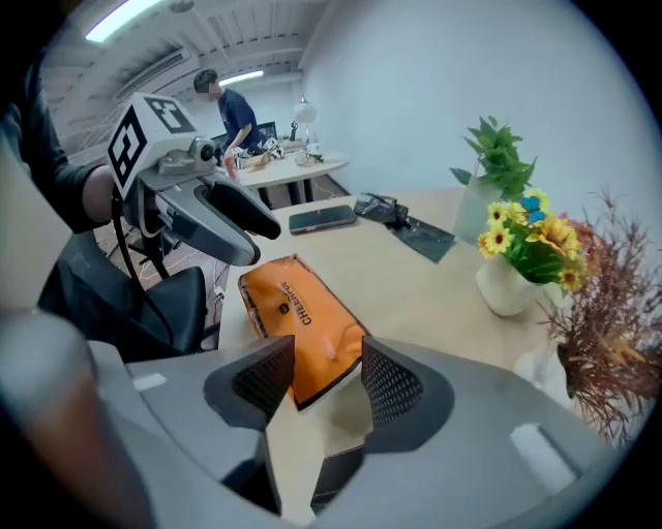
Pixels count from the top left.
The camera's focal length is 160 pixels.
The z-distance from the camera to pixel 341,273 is 26.2 centimetres.
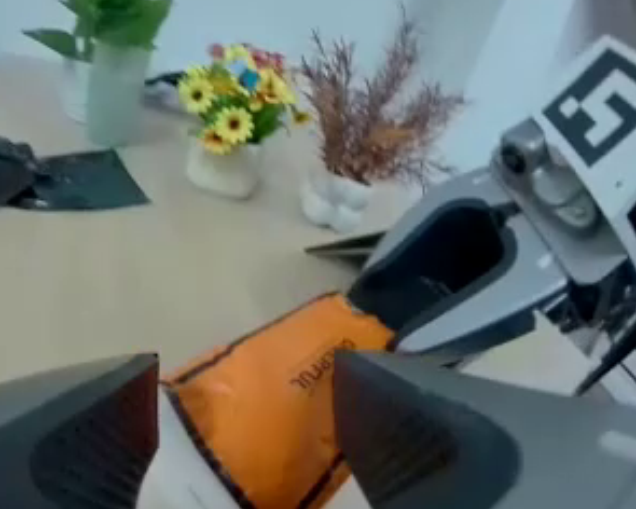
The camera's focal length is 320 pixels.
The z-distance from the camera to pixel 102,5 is 30.0 centimetres.
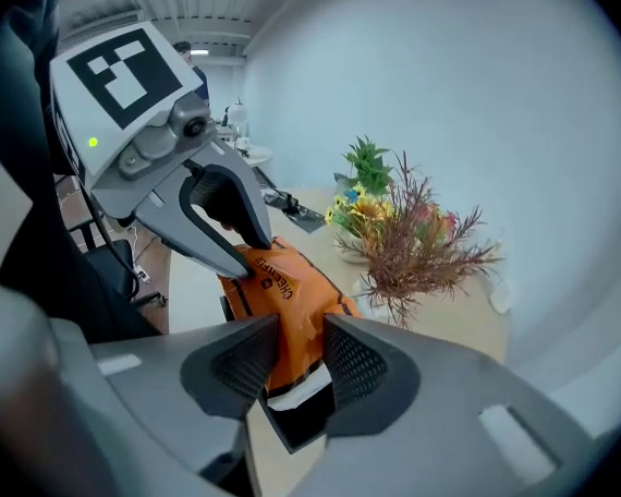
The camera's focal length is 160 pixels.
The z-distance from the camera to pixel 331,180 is 127.0 centimetres.
